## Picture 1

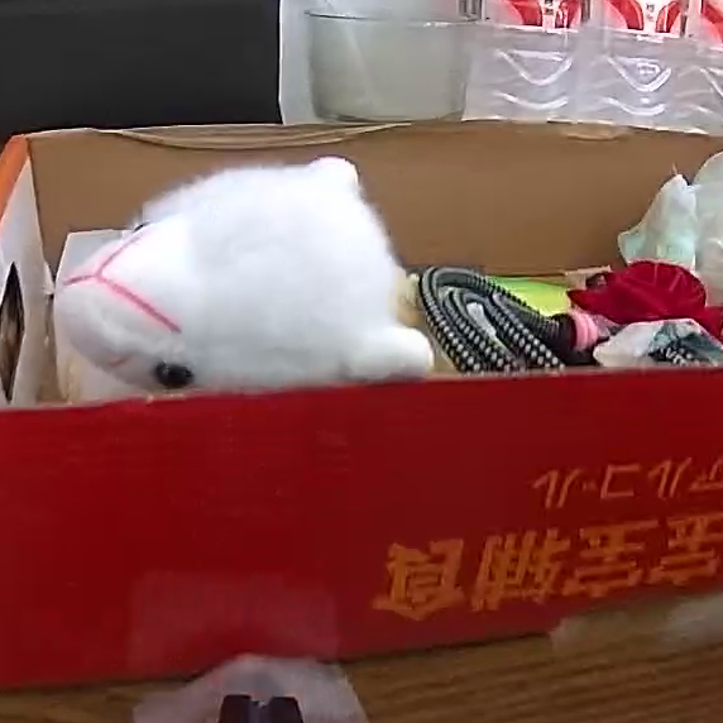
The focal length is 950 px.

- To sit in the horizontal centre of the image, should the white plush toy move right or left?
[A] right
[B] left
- A
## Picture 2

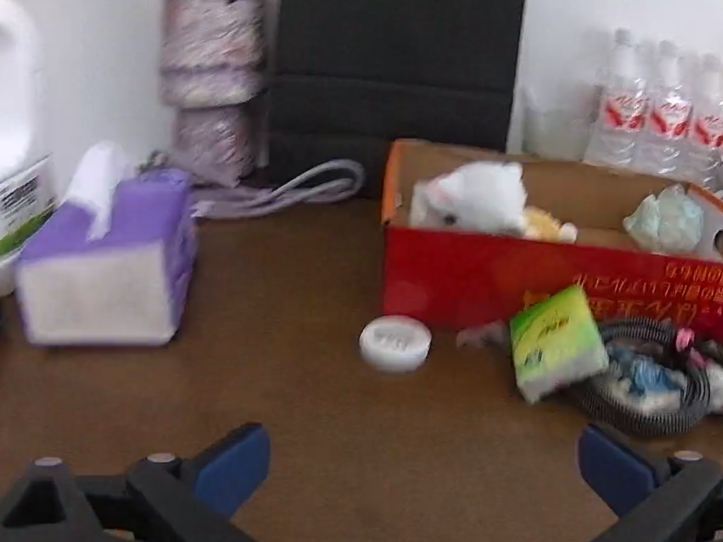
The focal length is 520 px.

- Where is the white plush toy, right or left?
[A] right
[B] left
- A
